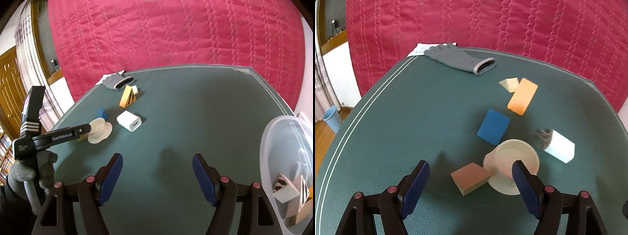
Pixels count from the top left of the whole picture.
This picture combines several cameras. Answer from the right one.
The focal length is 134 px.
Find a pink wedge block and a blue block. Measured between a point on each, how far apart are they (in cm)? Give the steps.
Pink wedge block: pixel (471, 178), depth ~ 12.4 cm
Blue block: pixel (493, 129), depth ~ 16.4 cm
Gap in the image plane ~ 5.5 cm
Depth gap = 16.4 - 12.4 = 4.0 cm
Total distance = sqrt(gap in the image plane**2 + depth gap**2) = sqrt(5.5**2 + 4.0**2) = 6.8 cm
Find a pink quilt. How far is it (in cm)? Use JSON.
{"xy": [492, 12], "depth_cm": 32.4}
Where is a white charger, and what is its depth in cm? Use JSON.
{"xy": [560, 147], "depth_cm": 14.3}
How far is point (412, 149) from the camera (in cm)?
15.1
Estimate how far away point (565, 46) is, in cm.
36.2
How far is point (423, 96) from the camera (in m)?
0.219
